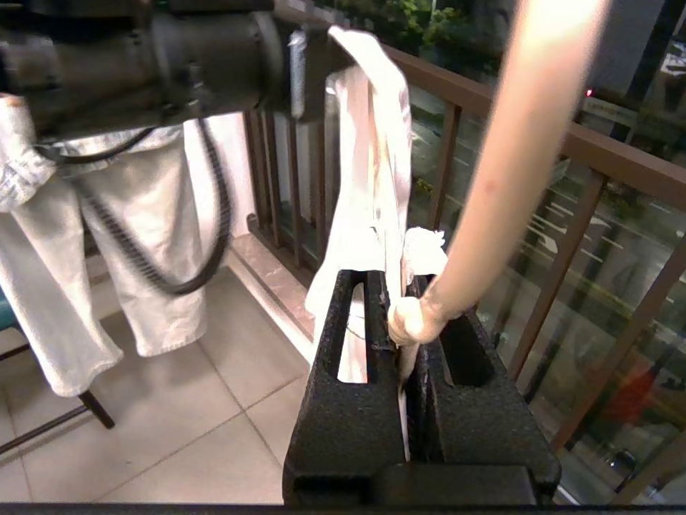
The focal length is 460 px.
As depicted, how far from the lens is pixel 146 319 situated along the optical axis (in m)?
1.163

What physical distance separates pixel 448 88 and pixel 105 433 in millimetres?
1401

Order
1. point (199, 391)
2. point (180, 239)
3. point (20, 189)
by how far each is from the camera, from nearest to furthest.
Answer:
point (20, 189) < point (180, 239) < point (199, 391)

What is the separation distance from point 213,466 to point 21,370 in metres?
0.810

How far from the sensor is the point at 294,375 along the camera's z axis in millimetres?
1521

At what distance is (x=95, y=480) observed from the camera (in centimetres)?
133.2

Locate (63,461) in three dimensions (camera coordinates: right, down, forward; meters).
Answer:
(-0.828, 0.605, 1.382)

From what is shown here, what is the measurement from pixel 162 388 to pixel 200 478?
0.353 m

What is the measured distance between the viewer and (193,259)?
3.813 ft

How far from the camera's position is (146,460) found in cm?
136.1

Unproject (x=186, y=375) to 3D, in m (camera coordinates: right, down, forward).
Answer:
(-0.522, 0.394, 1.559)

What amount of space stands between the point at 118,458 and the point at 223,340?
0.475 metres

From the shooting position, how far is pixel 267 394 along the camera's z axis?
1.479 meters

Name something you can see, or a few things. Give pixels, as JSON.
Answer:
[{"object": "pale denim garment", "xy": [72, 236]}]

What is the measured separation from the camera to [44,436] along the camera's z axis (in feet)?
4.736

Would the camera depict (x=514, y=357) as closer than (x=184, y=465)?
Yes

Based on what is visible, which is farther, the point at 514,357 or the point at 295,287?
the point at 295,287

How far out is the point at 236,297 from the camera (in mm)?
1787
